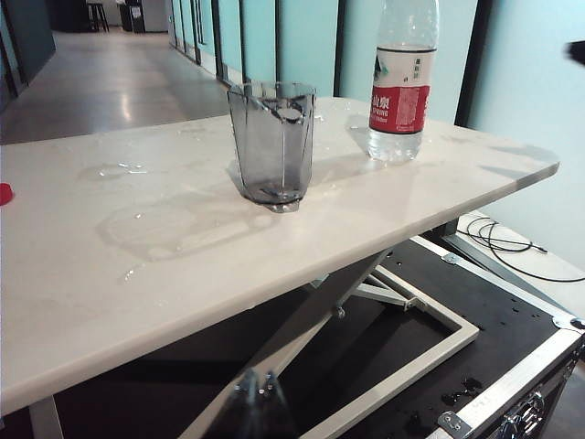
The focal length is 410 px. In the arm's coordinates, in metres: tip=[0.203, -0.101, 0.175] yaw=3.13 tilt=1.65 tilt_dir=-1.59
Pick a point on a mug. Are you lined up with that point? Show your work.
Mug: pixel (271, 141)
Going straight down, the gripper lands: below the image
Offset right in the image ~ -0.016 m
Offset up in the image ~ 0.279 m
Image right, in the arm's axes = (cos(yaw), sin(yaw)) = (cos(3.13), sin(3.13)) = (-1.000, 0.012)
Image up, in the arm's axes = (-sin(yaw), cos(yaw)) = (-0.012, -1.000)
Move = offset right * image right + offset up * image up = -0.016 * (-1.000, 0.012) + 0.279 * (-0.012, -1.000) = (0.013, -0.279) m
Goal = tip + move = (0.203, -0.101) + (0.013, -0.279) = (0.216, -0.380) m
Distance to move = sqrt(0.013**2 + (-0.279)**2) = 0.279 m
Lined up (within 0.02 m)? 0.279 >= 0.02, so no
